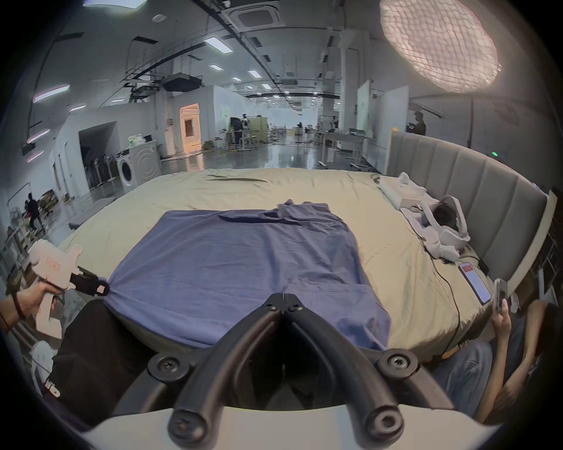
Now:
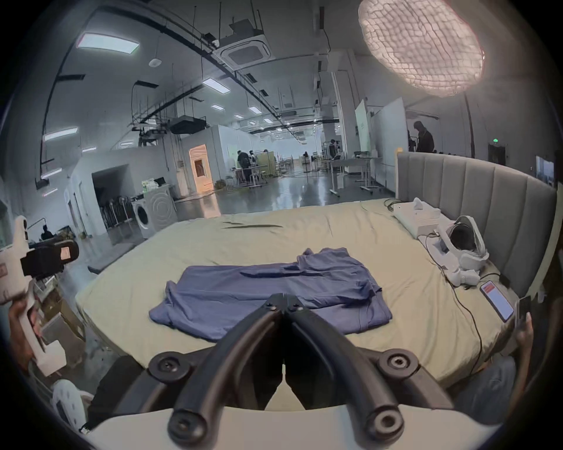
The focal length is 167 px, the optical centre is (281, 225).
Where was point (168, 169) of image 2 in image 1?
[157, 127]
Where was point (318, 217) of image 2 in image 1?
[303, 178]
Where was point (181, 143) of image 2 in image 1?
[173, 101]
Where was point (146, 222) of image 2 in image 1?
[129, 179]
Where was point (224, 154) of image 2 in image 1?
[216, 115]
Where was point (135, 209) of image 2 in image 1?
[120, 165]
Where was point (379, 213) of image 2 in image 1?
[364, 183]
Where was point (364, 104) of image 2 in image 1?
[369, 86]
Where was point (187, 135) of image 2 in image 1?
[180, 93]
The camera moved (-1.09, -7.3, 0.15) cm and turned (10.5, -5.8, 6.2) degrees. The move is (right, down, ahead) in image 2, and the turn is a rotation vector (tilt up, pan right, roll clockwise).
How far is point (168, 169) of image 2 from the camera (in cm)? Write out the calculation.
Match in image 1: (157, 127)
Lens distortion: too large to triangulate
Depth by eye ≈ 633.5 cm
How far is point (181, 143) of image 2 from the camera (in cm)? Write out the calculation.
Match in image 1: (173, 101)
Lens distortion: too large to triangulate
Depth by eye ≈ 637.6 cm
